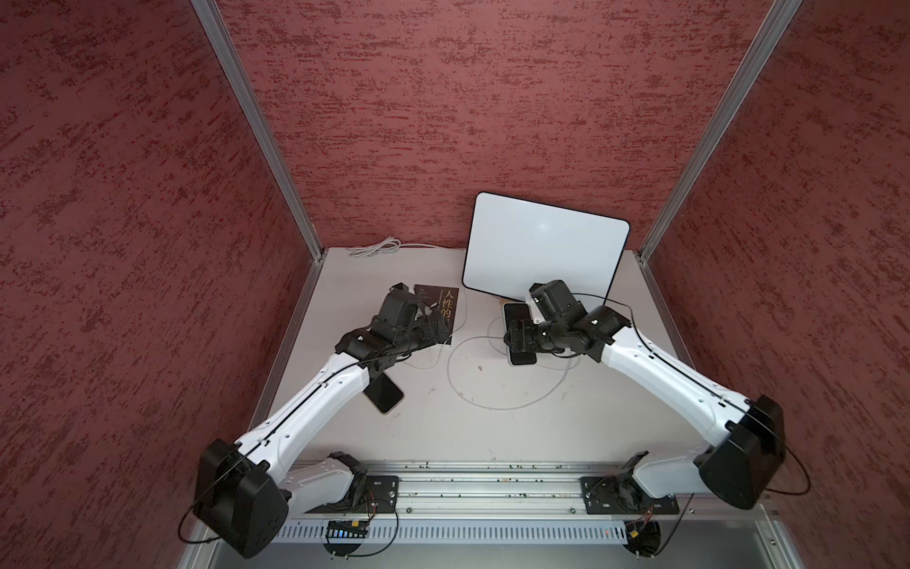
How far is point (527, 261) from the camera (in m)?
0.934
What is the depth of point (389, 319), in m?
0.597
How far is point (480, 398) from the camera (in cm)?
89.3
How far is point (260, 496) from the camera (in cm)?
37.7
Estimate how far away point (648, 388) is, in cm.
50.3
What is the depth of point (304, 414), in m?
0.453
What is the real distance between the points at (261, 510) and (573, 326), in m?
0.479
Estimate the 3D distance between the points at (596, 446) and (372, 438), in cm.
58.1
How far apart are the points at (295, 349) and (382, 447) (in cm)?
39.0
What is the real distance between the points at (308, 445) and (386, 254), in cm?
82.2
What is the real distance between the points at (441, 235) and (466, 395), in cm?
57.0
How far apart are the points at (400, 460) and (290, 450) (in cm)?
43.0
